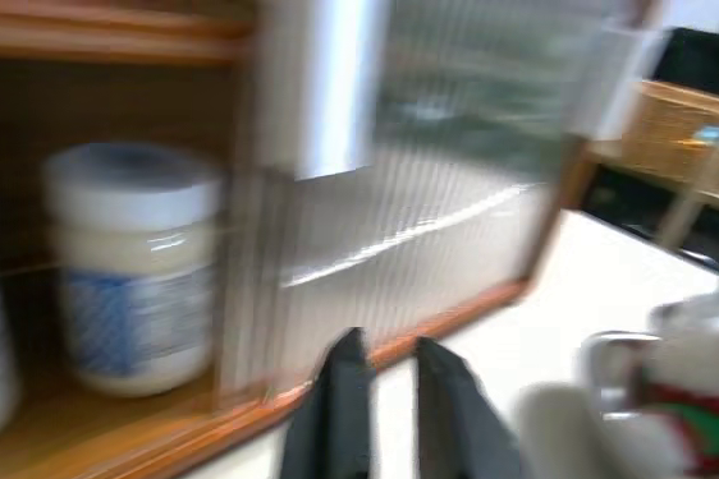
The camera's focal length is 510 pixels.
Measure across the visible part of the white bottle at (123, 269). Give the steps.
Physical size: about 6.0 cm
Endpoints: (62, 269), (213, 269)
Apparent size = 213 - 62 = 151 px
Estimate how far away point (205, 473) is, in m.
0.231
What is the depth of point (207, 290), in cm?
21.9
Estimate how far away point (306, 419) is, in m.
0.083
